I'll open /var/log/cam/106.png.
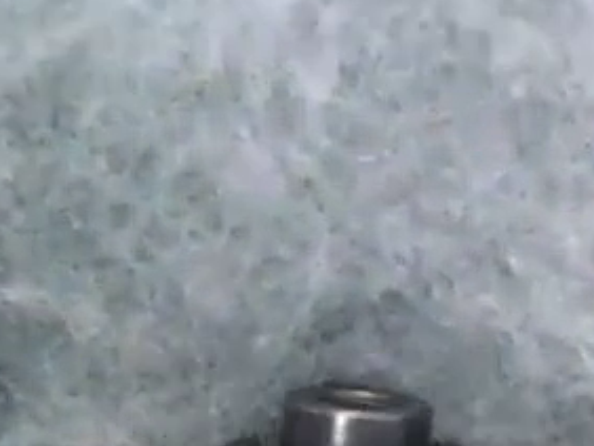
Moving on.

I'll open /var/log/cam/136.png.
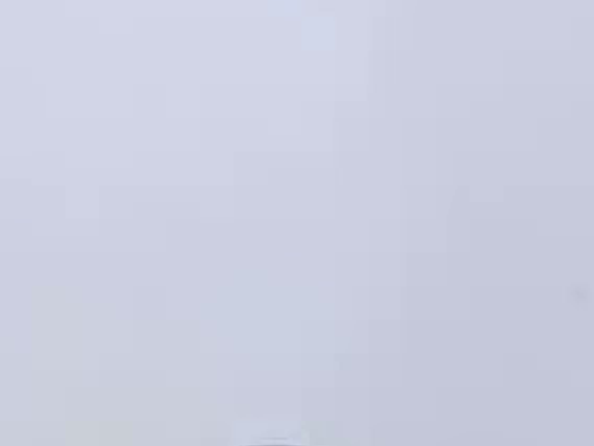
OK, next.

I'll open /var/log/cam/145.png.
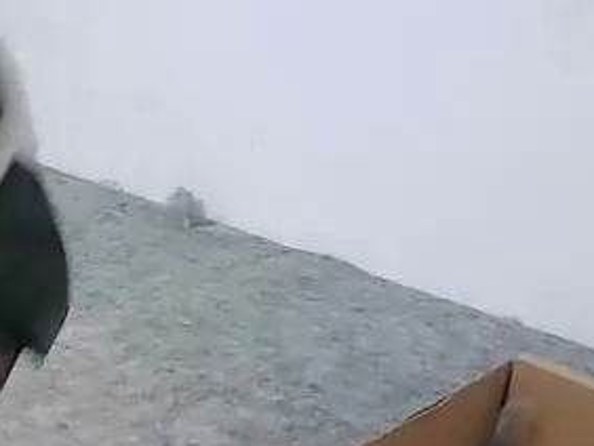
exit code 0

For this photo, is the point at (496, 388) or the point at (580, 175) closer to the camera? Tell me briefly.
That would be the point at (496, 388).
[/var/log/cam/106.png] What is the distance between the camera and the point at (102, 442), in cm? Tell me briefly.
Around 13.0 cm.
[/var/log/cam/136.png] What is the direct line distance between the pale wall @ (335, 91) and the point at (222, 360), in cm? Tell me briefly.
I'd say 10.7 cm.
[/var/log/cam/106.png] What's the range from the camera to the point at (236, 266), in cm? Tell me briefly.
Roughly 13.0 cm.
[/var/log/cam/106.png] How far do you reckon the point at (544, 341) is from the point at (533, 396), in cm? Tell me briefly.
Around 0.8 cm, point to point.
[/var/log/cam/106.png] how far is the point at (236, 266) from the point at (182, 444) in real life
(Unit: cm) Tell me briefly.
Approximately 2.6 cm.
